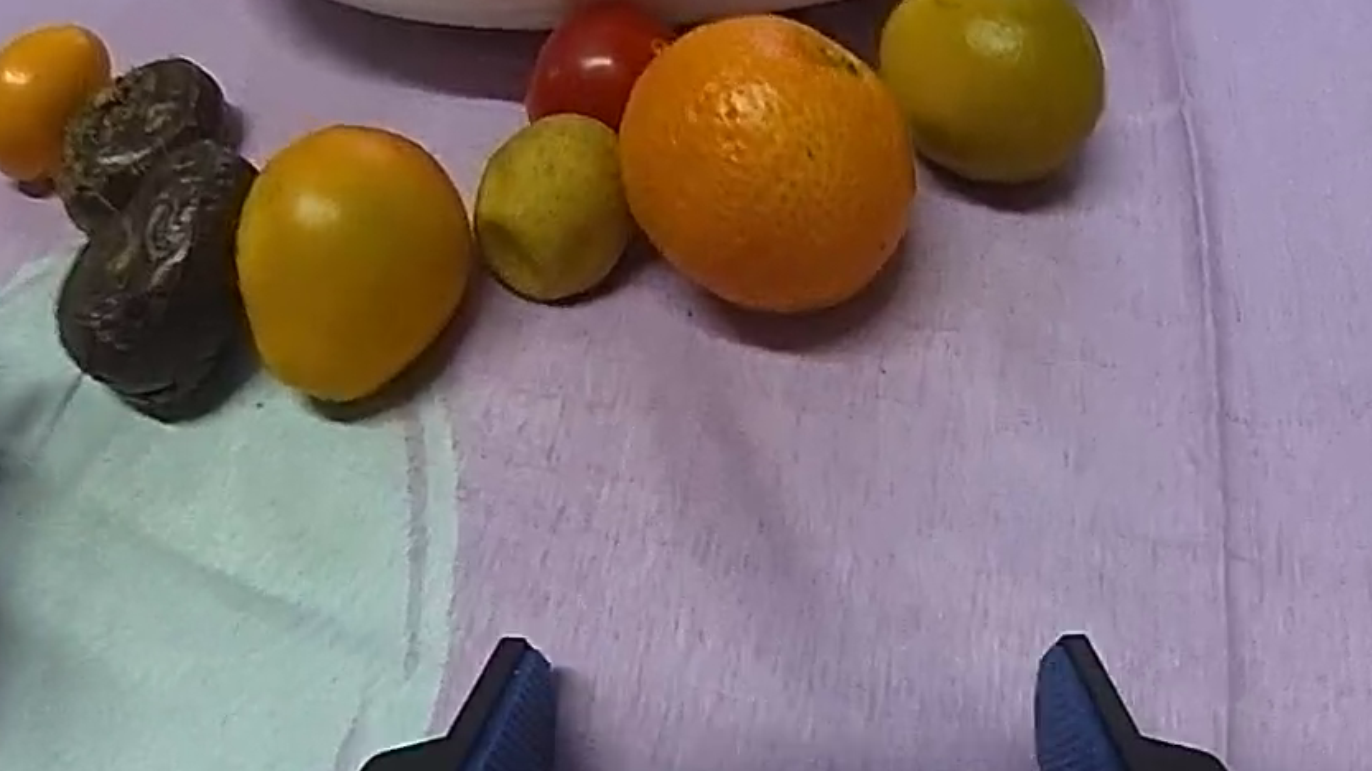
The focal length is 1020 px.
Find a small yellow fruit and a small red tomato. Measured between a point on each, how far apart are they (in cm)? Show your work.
Small yellow fruit: at (549, 211), depth ≈ 14.8 cm
Small red tomato: at (595, 55), depth ≈ 16.4 cm
Gap across the image ≈ 3.1 cm
Depth gap = 16.4 − 14.8 = 1.6 cm
Distance = √(gap across the image² + depth gap²) = √(3.1² + 1.6²) = 3.5 cm
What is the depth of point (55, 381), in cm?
15.5
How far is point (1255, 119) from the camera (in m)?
0.183
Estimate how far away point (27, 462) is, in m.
0.145
